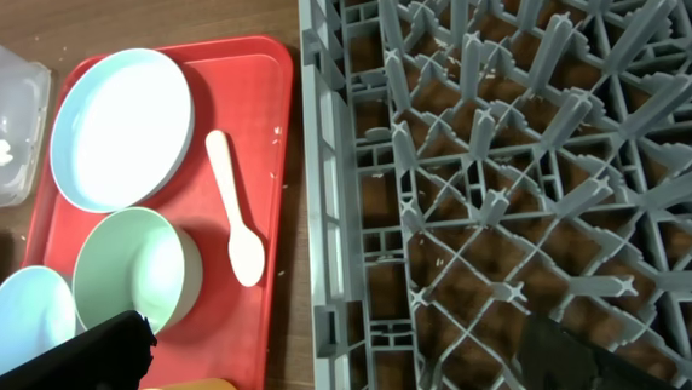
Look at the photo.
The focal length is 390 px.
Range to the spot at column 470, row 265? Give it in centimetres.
Its depth is about 30.0 cm.

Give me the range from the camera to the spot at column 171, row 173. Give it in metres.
Looks like 0.381 m.

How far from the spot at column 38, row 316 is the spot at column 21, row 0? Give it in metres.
Roughly 0.451 m.

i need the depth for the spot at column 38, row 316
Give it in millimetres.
388 mm.

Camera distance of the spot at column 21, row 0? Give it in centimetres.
53.2 cm.

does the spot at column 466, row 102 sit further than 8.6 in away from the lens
yep

